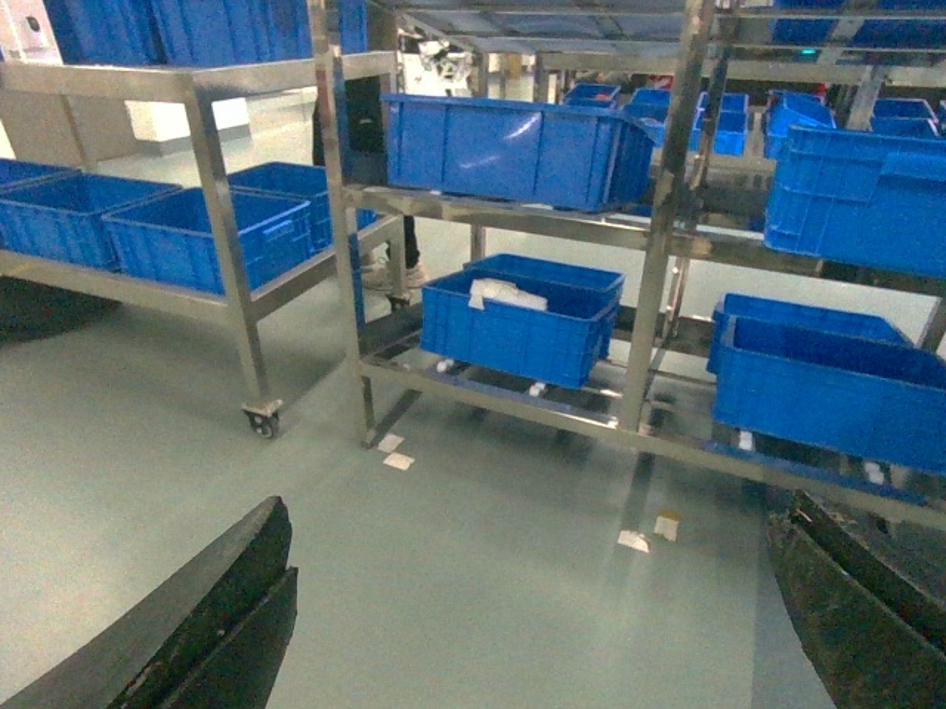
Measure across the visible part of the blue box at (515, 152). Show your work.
Physical size ≈ 16.7 cm
Edge pixels: (512, 198), (519, 103)
Apparent size = √((519 − 512)² + (198 − 103)²) = 95 px
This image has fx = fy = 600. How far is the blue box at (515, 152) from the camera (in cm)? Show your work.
Distance = focal length × physical size ÷ apparent size = 600 × 16.7 ÷ 95 = 105.5 cm
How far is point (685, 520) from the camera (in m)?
1.354
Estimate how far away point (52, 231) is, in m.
1.571
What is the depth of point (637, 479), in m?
1.471
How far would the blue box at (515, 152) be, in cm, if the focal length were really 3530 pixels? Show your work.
Distance = focal length × physical size ÷ apparent size = 3530 × 16.7 ÷ 95 = 620.5 cm
